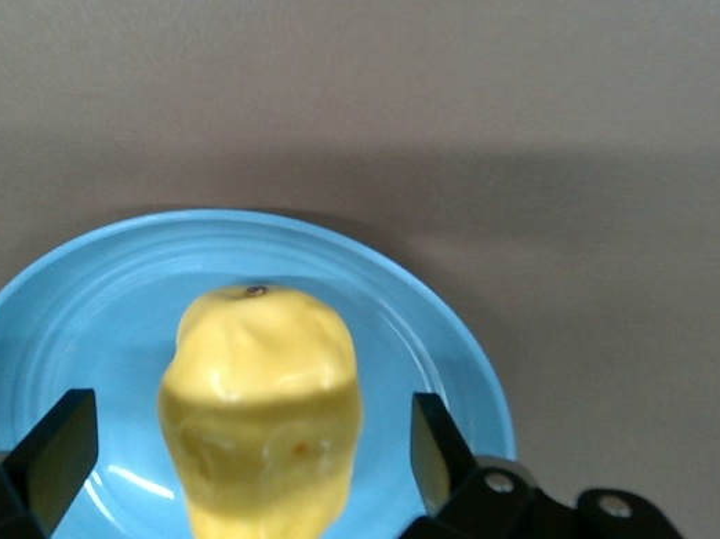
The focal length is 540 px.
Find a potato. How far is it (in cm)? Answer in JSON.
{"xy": [260, 408], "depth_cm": 14.5}
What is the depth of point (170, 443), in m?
0.152
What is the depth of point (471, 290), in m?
0.190
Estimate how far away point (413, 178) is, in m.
0.181
